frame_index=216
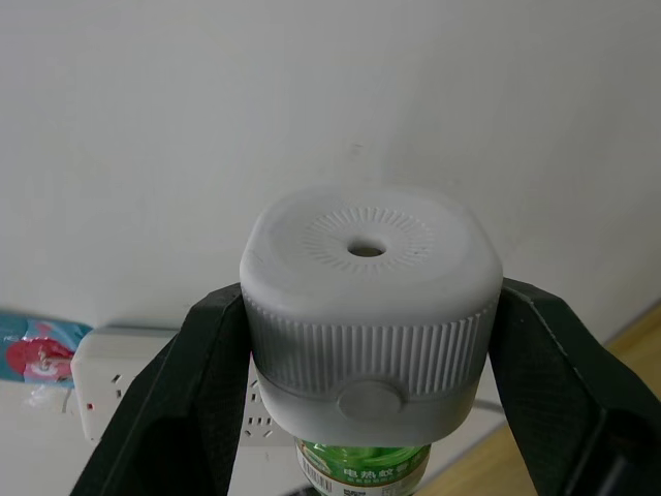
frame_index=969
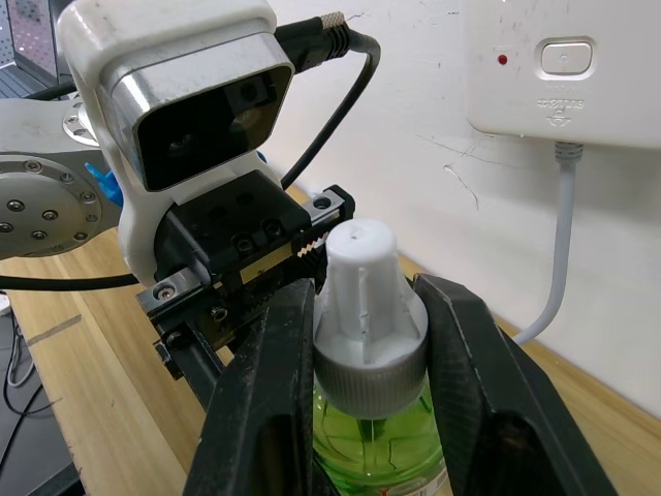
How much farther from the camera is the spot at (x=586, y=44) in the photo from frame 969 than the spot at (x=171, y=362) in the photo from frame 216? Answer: 11.1cm.
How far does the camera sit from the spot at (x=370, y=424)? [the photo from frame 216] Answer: Around 8.3cm.
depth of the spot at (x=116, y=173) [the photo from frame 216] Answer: Around 22.2cm.
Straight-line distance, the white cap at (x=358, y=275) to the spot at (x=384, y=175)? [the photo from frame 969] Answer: Around 32.3cm.
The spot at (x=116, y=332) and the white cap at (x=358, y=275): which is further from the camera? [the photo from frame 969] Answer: The spot at (x=116, y=332).
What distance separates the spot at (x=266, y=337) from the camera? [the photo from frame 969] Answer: Around 7.2cm.
